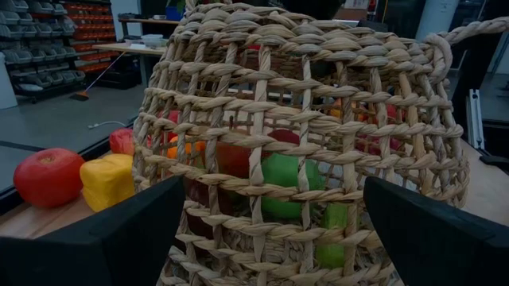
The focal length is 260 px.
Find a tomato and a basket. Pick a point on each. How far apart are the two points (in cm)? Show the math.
Tomato: at (48, 185), depth ≈ 32.0 cm
Basket: at (359, 76), depth ≈ 13.7 cm
Difference across the image ≈ 32.8 cm
Depth difference = 32.0 − 13.7 = 18.3 cm
Distance = √(difference across the image² + depth difference²) = √(32.8² + 18.3²) = 37.6 cm
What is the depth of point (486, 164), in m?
0.51
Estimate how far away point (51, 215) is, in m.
0.32
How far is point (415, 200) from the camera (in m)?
0.08
